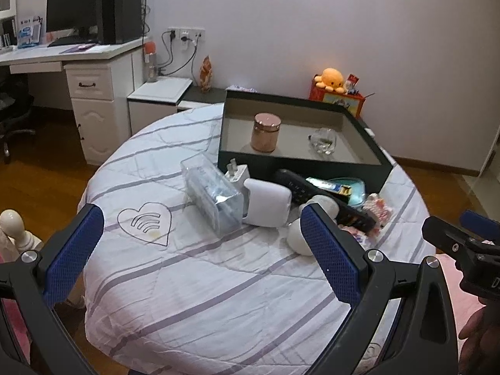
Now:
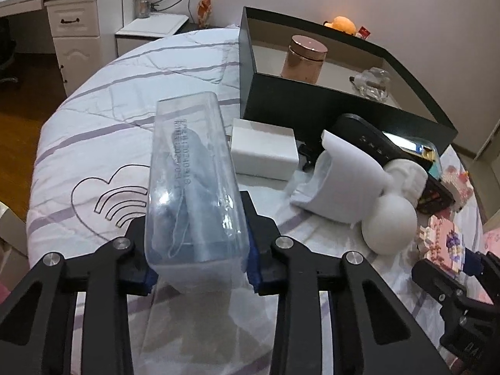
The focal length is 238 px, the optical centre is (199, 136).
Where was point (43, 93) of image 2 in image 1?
[59, 147]
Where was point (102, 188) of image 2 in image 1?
[135, 214]
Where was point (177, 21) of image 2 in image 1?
[182, 85]
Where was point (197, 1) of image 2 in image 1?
[199, 66]
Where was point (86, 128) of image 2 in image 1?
[122, 182]
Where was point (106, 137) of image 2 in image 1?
[135, 187]
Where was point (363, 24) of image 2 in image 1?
[352, 71]
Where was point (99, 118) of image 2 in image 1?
[129, 176]
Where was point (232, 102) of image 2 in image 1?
[213, 164]
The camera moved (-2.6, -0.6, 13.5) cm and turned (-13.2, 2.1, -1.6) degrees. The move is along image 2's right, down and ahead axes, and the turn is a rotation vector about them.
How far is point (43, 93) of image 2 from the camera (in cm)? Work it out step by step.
Match in image 1: (59, 147)
Lens distortion: too large to triangulate
Estimated depth: about 137.2 cm
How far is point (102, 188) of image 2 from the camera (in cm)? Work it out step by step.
Match in image 1: (135, 214)
Lens distortion: too large to triangulate
Estimated depth: about 14.3 cm
